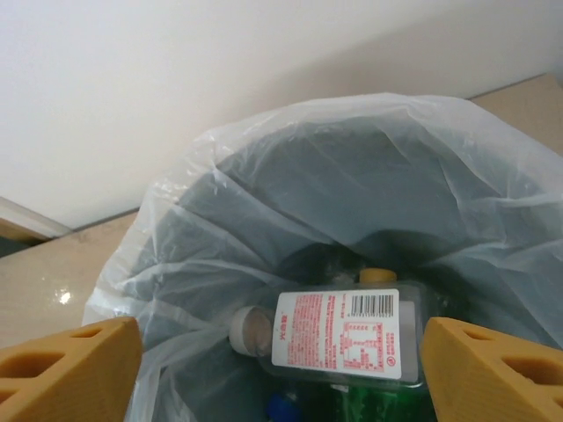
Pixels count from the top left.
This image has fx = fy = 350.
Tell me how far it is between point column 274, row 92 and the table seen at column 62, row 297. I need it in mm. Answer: ~502 mm
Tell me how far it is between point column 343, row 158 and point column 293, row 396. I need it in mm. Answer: ~213 mm
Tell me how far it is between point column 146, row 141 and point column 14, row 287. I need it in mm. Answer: ~426 mm
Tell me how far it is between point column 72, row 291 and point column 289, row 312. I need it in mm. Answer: ~503 mm
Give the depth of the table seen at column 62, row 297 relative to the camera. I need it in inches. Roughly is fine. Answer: ~23 in
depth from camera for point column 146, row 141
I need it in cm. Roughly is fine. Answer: ~50 cm
